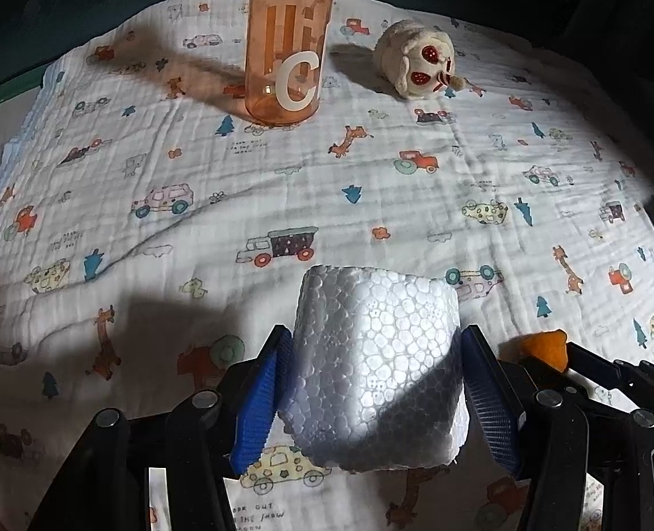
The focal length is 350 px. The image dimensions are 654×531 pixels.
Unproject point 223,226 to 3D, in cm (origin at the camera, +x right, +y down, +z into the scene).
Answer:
(-7.6, -2.7, 24.5)

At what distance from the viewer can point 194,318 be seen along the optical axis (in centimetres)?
20.9

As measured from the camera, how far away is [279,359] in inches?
4.13

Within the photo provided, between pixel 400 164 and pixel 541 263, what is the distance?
0.498ft

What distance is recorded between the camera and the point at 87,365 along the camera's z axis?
182mm

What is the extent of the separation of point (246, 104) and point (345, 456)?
0.992 ft

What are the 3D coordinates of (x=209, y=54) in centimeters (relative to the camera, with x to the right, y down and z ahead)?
(-15.8, -26.1, 36.7)

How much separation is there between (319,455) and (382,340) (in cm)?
4.0

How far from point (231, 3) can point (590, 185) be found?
1.711 ft

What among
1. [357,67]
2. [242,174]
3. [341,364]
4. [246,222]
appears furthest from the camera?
[357,67]

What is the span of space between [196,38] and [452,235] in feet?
1.364

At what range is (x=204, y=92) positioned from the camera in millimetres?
325

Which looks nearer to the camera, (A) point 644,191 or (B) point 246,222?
(B) point 246,222

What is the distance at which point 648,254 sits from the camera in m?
0.281

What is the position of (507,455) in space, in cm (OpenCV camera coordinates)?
(4.1, 4.6, 6.6)

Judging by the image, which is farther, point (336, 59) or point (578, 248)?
point (336, 59)

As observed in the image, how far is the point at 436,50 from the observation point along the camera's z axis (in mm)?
297

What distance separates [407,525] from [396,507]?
0.53 inches

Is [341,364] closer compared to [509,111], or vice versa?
[341,364]

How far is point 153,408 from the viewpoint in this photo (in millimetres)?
178

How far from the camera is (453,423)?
9.7 centimetres

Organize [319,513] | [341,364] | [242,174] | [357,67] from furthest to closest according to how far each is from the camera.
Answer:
[357,67] > [242,174] > [319,513] > [341,364]

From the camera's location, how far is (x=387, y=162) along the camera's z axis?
0.293 meters
